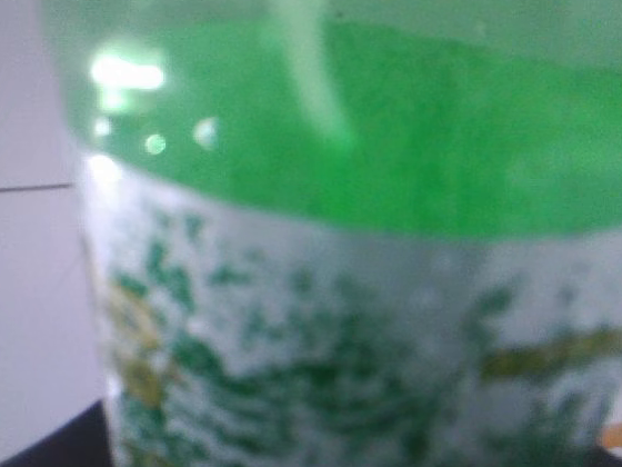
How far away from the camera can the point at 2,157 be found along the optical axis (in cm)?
38.8

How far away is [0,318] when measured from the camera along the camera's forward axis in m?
0.400

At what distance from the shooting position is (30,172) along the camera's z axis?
39.3 centimetres

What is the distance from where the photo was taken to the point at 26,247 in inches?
15.65

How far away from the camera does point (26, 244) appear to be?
397 mm

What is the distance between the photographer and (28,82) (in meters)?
0.376

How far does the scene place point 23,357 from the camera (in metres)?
0.405

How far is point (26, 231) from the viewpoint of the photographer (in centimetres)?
39.7

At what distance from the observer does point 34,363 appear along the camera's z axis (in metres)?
0.406
